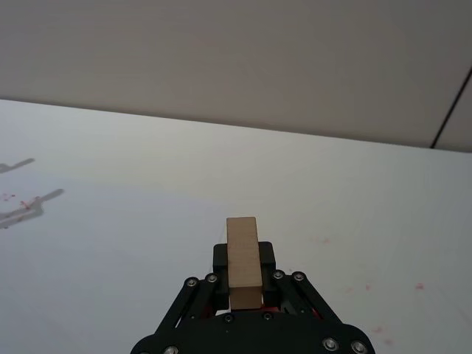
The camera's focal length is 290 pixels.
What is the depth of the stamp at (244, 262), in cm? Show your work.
Real size ≈ 1.7 cm
Edge pixels: (227, 264), (260, 262)
Size in the image = √((260 - 227)² + (264 - 262)²) = 33 px
Distance from the camera = focal length × real size / size in the image = 290 × 1.7 / 33 = 14.9 cm
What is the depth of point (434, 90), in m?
0.339
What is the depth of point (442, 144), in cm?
38.2
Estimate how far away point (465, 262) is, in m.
0.253
